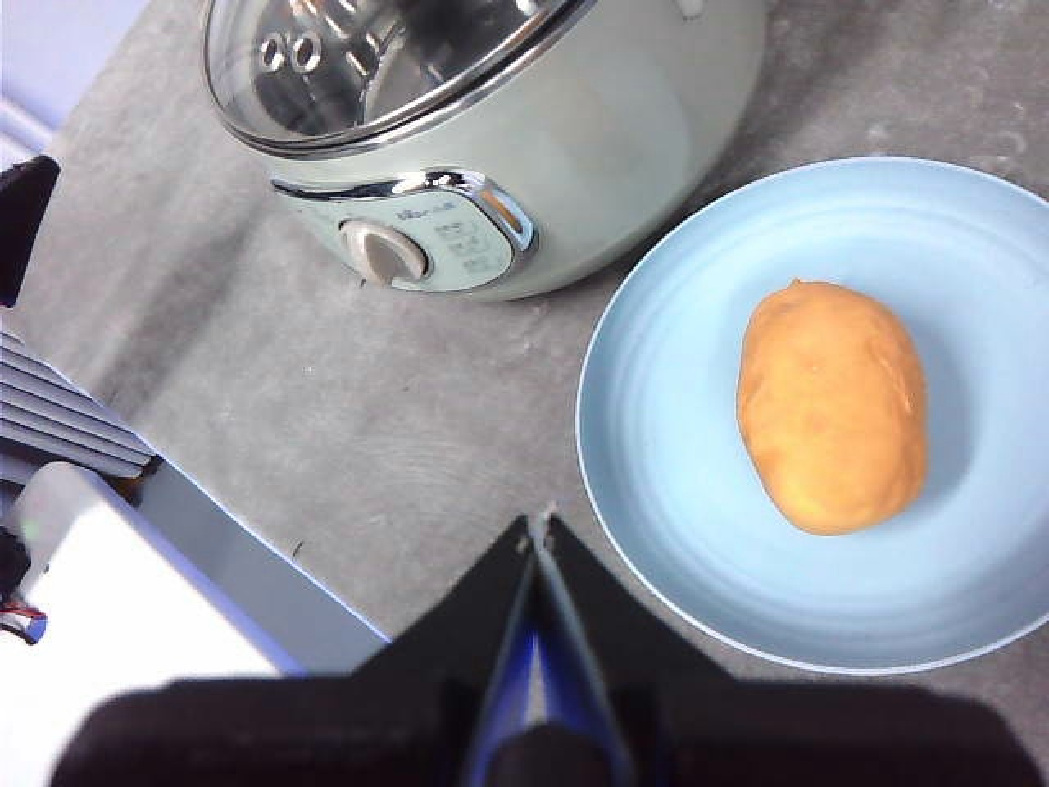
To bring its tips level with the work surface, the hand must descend 17.7 cm.
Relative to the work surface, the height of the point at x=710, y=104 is 5.7 cm.
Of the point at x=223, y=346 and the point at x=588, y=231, the point at x=588, y=231 is higher.
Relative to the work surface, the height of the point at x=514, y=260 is 6.2 cm.
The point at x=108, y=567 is 0.0 cm above the work surface.
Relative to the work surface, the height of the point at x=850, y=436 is 5.8 cm.
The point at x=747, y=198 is 2.3 cm above the work surface.
